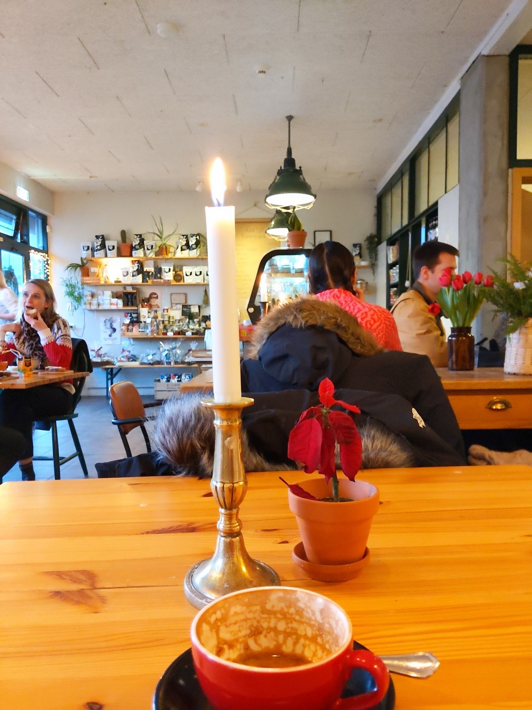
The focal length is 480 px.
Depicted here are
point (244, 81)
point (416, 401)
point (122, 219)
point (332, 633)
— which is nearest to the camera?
point (332, 633)

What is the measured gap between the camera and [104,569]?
0.52 meters

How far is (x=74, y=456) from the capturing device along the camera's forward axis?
305 centimetres

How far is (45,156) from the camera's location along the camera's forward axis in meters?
5.20

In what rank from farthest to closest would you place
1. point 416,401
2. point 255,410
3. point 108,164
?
point 108,164
point 416,401
point 255,410

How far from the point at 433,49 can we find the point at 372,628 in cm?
380

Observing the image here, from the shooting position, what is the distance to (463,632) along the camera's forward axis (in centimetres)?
40

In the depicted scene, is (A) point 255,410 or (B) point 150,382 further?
(B) point 150,382

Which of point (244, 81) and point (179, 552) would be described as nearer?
point (179, 552)

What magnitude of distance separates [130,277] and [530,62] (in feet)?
17.0

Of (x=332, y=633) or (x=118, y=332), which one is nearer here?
(x=332, y=633)

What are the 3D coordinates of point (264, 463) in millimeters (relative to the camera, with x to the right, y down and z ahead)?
(-4, 200, 887)

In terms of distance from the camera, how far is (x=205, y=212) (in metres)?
0.44

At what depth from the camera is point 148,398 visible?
6.58 m

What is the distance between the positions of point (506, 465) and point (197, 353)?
382cm

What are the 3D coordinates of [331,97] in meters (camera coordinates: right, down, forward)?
(0.53, -2.11, 3.93)

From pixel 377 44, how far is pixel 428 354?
7.36 ft

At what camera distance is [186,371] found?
6.73m

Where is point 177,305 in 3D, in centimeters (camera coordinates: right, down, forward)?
(-126, -71, 684)

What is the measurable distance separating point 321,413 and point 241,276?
20.8 ft

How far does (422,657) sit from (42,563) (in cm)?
41

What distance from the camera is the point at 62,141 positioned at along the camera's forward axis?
477 cm

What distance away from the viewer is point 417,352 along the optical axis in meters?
2.35
